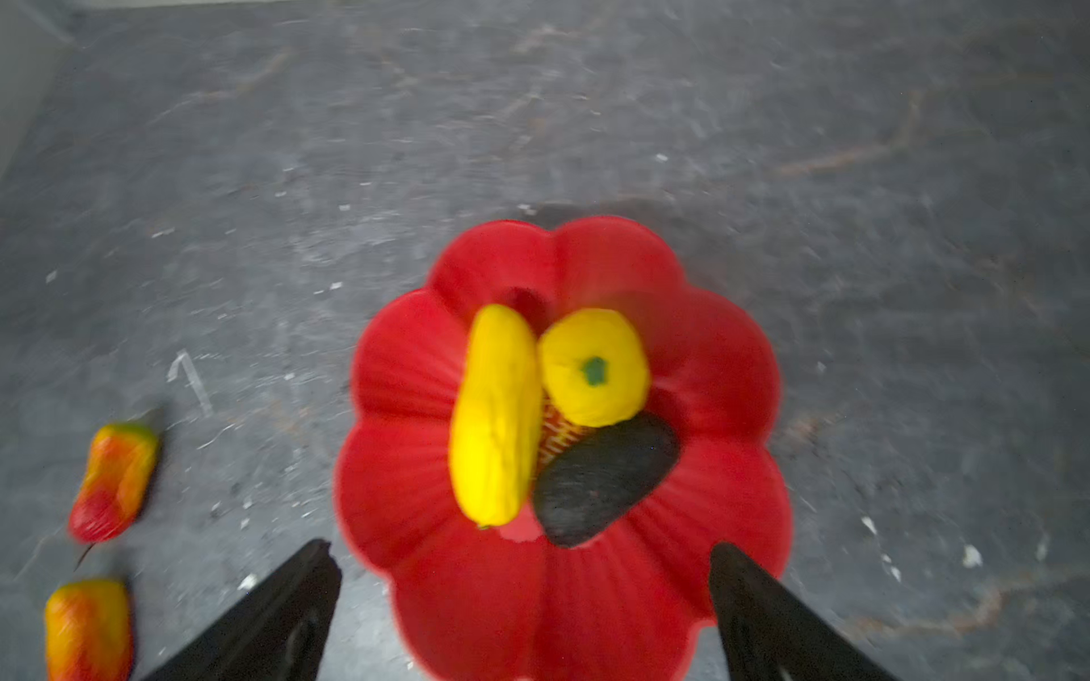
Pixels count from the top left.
Tell me if the round yellow fruit at (596, 372) would slide into a 1 in opening without touching the sides.
[a] Yes
[b] No
Answer: [b]
I'm curious how wide the long yellow oval fruit at (497, 407) is.
[a] 2.0 in
[b] 3.2 in
[c] 1.2 in
Answer: [a]
What's the camera's distance to the red bowl?
[a] 4.8 in
[b] 1.5 in
[c] 8.4 in
[d] 2.7 in
Answer: [c]
Sanity check: how long is the dark bumpy fruit at (596, 480) really?
[a] 3.3 in
[b] 6.3 in
Answer: [a]
